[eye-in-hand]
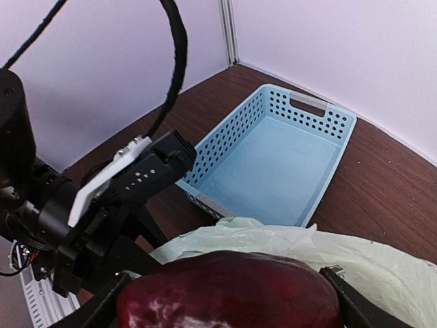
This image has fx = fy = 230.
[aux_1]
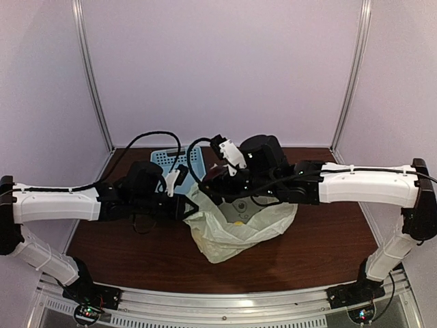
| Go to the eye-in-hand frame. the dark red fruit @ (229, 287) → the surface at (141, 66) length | 62.8 cm. |
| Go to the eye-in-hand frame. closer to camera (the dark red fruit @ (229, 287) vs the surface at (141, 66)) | The dark red fruit @ (229, 287). |
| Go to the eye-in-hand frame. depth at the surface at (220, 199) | 40.1 cm. |
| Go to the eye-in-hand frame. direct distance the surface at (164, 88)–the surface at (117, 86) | 15.3 cm. |
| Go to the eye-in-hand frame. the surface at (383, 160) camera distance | 40.4 cm. |
